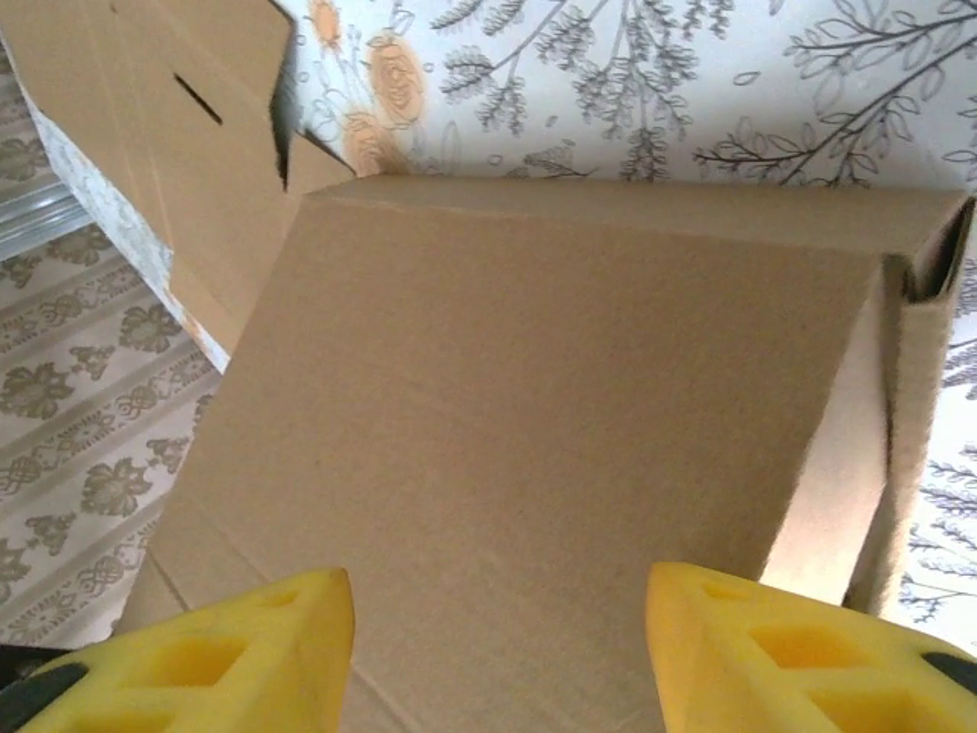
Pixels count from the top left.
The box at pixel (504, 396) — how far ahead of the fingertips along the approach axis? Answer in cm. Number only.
4.8
